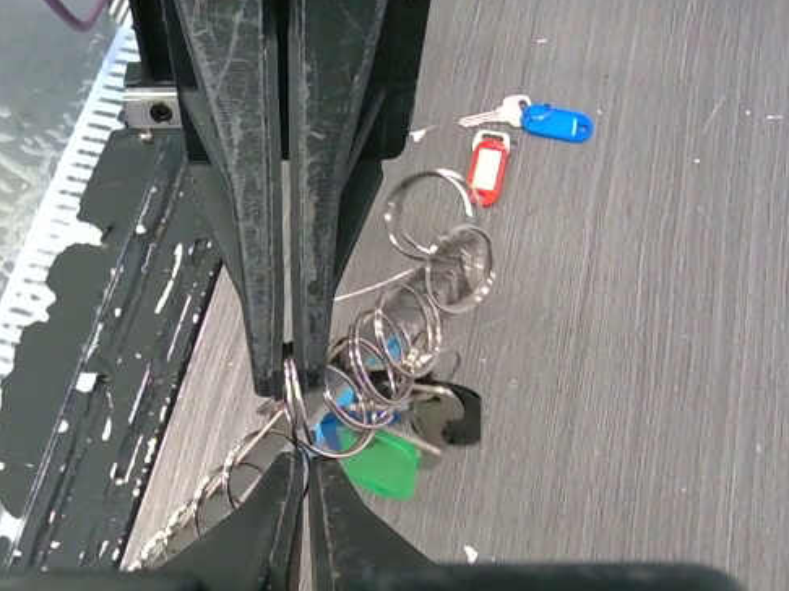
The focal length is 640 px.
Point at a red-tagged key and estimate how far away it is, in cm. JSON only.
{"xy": [491, 145], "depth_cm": 42.8}
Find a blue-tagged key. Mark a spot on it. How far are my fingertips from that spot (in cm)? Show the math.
Where the fingertips would meet: pixel (305, 468), depth ~ 14.9 cm
Blue-tagged key: pixel (544, 120), depth ~ 43.4 cm
Forward = object depth - fingertip depth = 43.4 - 14.9 = 28.5 cm
Right of the fingertips ~ 16.0 cm
Down from the fingertips ~ -20.4 cm
Distance = sqrt(forward**2 + right**2 + down**2) = sqrt(28.5**2 + 16.0**2 + (-20.4)**2) = 38.5 cm
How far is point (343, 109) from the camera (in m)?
0.120
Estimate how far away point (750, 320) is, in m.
0.396
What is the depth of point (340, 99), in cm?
12.0
